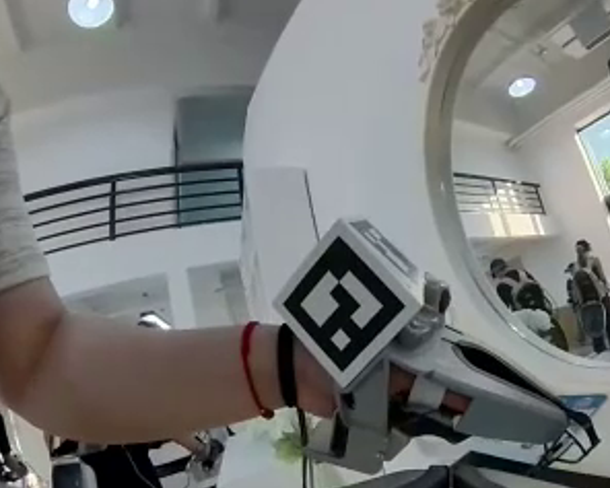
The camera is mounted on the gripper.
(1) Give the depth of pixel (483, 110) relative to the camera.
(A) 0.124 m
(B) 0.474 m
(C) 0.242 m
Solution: B
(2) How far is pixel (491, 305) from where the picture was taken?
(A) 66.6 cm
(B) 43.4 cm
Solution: B
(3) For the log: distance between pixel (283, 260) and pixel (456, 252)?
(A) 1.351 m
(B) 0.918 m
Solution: B
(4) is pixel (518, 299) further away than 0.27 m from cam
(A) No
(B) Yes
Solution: B
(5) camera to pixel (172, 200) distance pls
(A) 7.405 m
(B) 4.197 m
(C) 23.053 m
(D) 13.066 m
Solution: B
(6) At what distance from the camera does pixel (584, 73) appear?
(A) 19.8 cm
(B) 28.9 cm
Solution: B
